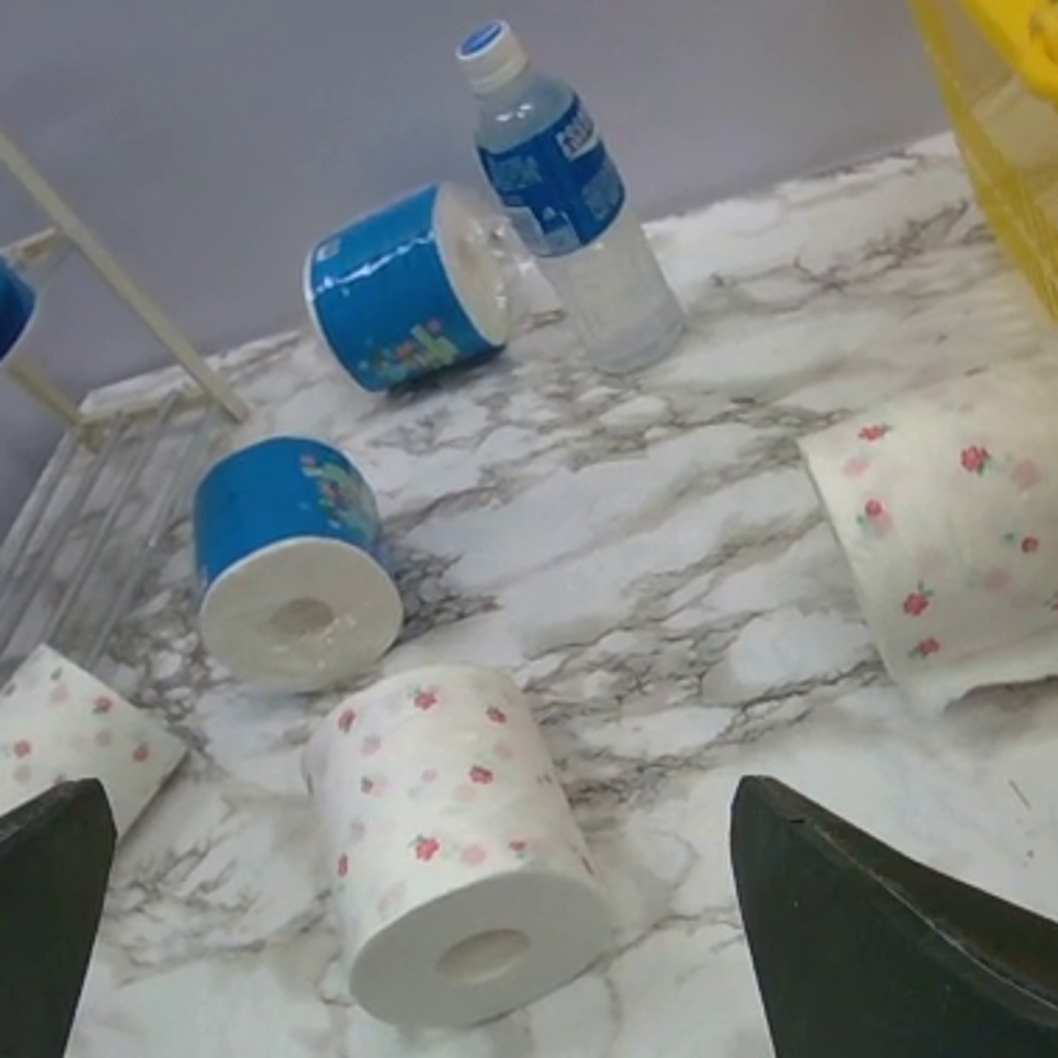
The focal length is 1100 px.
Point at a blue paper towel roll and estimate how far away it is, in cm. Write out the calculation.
Pixel: (292, 569)
Edge pixels: (258, 447), (317, 686)
Span in the image = √((317 - 258)² + (686 - 447)²) = 246 px
Actual span ≈ 14.1 cm
Depth = focal length × actual span / span in the image = 1100 × 14.1 / 246 = 63.0 cm
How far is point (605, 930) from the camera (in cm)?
44.8
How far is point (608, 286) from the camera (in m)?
0.637
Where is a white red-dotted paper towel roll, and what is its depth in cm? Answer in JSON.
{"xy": [471, 899], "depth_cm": 40.9}
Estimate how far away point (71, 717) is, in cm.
60.9
